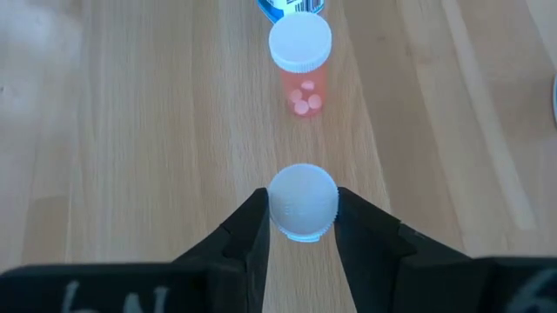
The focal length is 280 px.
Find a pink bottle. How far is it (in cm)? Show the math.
Location: (300, 37)
Opposite edges: (275, 62), (326, 66)
Size in the image = √((326 - 275)² + (66 - 62)²) = 51 px
True size ≈ 2.2 cm
Depth = focal length × true size / size in the image = 280 × 2.2 / 51 = 12.1 cm
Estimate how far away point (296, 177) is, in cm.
10.3
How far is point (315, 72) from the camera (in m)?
0.12
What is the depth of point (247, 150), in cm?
17.6
